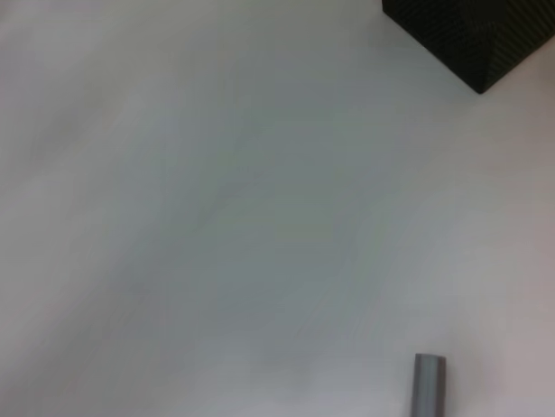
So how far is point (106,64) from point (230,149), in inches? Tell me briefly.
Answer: Measured point to point, point (106,64) and point (230,149) are 3.8 inches apart.
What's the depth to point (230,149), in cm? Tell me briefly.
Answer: Point (230,149) appears at a camera distance of 28.6 centimetres.
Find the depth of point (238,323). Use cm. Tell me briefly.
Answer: Measured from the camera, point (238,323) is 25.7 centimetres away.
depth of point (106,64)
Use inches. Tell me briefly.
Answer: The camera is separated from point (106,64) by 12.6 inches.
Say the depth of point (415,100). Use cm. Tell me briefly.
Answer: Measured from the camera, point (415,100) is 27.1 centimetres away.
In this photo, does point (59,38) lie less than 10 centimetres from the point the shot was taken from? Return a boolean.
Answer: false
